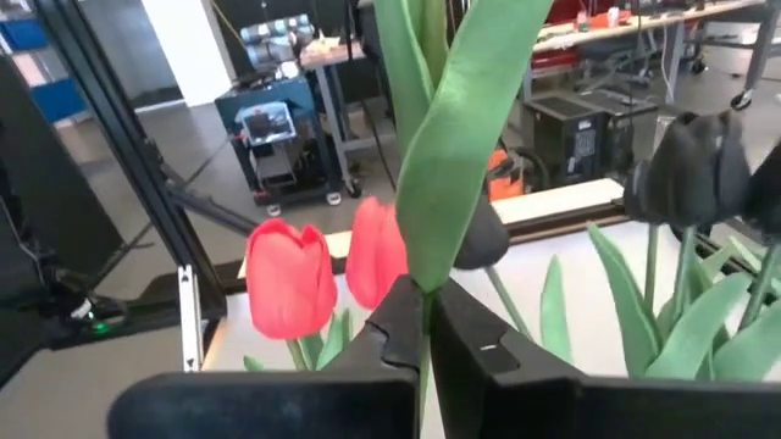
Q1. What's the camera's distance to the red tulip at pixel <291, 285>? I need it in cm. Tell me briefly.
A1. The red tulip at pixel <291, 285> sits about 14.8 centimeters away.

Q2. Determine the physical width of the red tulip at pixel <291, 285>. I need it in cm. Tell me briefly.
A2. Somewhere near 3.2 centimeters.

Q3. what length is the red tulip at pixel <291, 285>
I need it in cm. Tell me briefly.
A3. 4.6 centimeters.

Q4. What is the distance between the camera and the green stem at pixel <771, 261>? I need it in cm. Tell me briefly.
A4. Roughly 15.7 centimeters.

